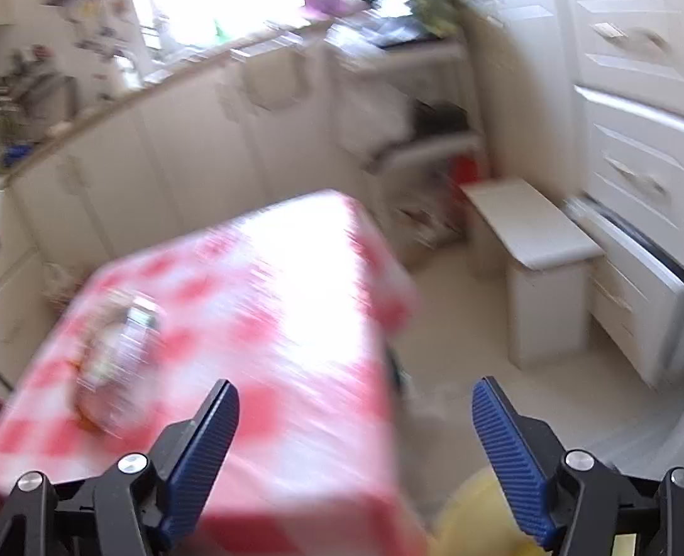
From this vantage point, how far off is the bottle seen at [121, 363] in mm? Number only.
283
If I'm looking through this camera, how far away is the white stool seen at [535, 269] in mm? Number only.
617
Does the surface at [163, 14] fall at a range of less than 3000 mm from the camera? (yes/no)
Yes.
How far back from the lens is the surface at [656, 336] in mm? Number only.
471
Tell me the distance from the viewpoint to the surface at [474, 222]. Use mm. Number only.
936
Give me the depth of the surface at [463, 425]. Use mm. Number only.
682
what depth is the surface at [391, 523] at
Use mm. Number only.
189
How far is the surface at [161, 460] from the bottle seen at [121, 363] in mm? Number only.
255
